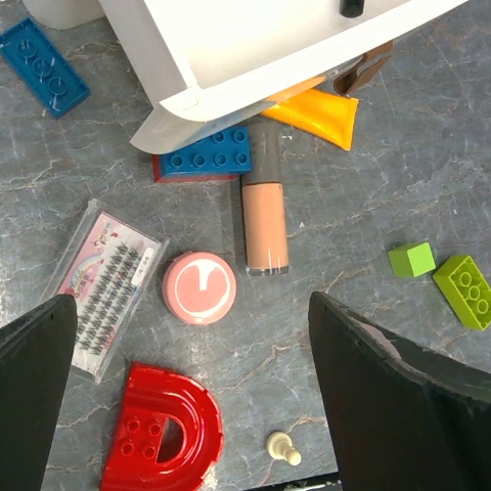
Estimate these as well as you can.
Of the orange tube and the round pink disc, which is nearer to your fingertips?

the round pink disc

Depth reading at the beige stick, in centimetres?

roughly 33.4 cm

What direction, left or right, puts the gripper in line with the beige stick?

right

distance from fingertips to the flat lash packet, in centimetres?

roughly 18.6 cm

